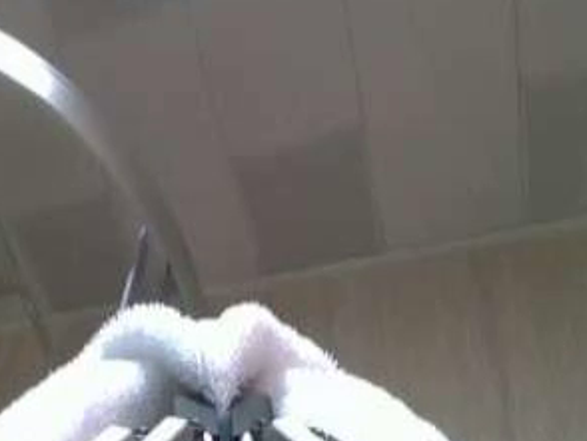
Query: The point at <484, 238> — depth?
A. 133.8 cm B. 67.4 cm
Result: A
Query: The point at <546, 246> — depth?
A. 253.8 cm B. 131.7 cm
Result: B
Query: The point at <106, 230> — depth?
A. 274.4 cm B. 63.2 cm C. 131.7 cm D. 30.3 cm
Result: C
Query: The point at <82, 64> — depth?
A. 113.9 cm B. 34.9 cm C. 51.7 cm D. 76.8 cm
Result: A
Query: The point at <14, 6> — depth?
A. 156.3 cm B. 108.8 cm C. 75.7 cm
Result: B
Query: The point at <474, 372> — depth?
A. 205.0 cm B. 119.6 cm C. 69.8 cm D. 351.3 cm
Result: B
